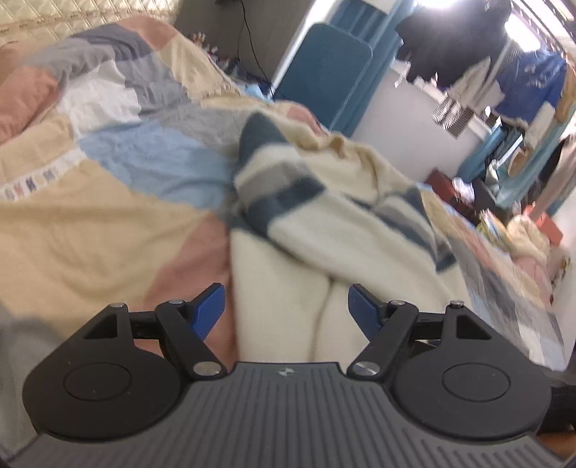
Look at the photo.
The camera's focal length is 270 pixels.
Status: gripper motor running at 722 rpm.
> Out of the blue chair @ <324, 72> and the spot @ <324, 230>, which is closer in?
spot @ <324, 230>
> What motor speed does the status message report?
722 rpm
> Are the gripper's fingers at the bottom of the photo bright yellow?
No, they are black.
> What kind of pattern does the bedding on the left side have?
The bedding has a pattern of large, wavy patches in several muted colours.
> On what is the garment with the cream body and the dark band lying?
The garment is lying on a bed with multicoloured bedding.
